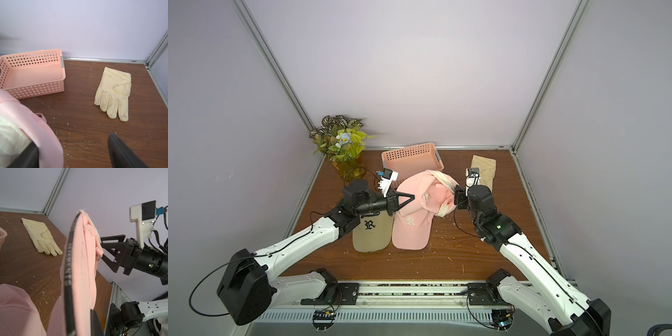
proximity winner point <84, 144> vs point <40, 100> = point <84, 144>
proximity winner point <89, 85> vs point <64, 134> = point <64, 134>
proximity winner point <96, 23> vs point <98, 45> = point <96, 23>
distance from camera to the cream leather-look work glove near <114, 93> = 44.2 centimeters
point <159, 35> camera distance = 48.3 centimeters
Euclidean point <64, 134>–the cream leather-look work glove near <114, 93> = 26.9 centimeters
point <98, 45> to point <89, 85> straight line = 21.3 centimeters
